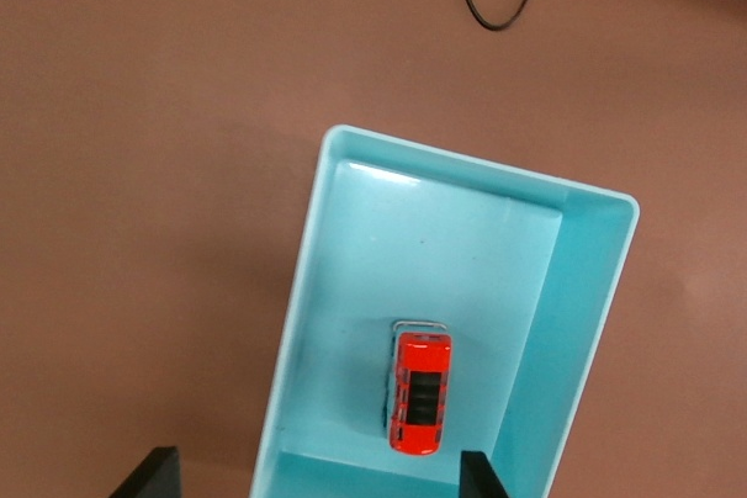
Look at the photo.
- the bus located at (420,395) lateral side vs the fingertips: right
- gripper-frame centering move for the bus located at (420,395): right: 6.9 cm, down: 6.0 cm
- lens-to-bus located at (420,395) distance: 41.2 cm
